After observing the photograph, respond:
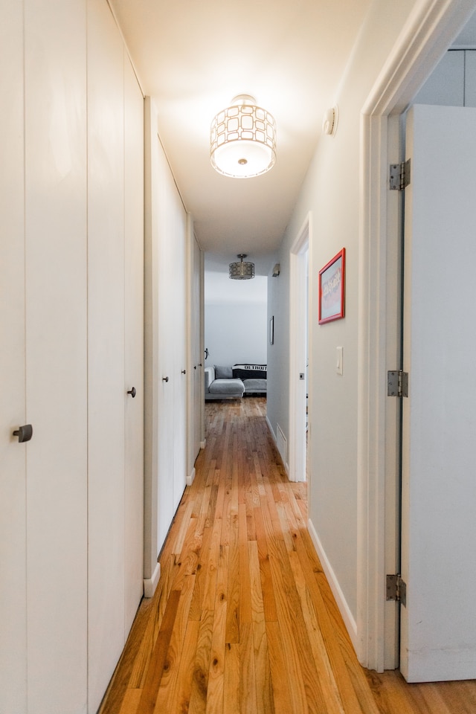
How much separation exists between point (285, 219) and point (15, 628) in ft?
10.3

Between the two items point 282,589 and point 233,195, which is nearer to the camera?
point 282,589

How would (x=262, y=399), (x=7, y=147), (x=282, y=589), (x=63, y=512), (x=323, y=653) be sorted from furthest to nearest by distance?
(x=262, y=399)
(x=282, y=589)
(x=323, y=653)
(x=63, y=512)
(x=7, y=147)

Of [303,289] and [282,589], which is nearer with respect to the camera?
[282,589]

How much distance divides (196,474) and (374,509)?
218cm

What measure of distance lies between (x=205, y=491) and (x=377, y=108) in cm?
264

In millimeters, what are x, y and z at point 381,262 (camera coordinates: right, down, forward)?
(502, -332, 1151)

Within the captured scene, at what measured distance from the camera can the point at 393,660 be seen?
1182 mm

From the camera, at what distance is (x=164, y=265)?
1967 millimetres

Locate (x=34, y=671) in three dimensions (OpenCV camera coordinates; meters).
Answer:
(-0.44, 0.68, 0.71)

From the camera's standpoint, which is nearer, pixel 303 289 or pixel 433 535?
pixel 433 535

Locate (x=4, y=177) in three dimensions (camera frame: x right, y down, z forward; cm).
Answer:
(-44, -34, 62)

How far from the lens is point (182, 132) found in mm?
1805

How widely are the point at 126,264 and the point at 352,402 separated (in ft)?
3.50

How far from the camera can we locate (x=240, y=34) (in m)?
1.23

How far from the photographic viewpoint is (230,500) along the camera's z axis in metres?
2.55

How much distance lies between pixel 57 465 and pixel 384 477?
1041 mm

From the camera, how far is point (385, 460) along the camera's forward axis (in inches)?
46.0

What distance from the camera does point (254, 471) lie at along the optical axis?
3174 mm

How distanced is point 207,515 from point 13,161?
7.44 feet

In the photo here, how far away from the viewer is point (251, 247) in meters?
3.92

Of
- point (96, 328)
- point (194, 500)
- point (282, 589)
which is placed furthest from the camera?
point (194, 500)

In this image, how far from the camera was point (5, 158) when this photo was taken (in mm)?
623
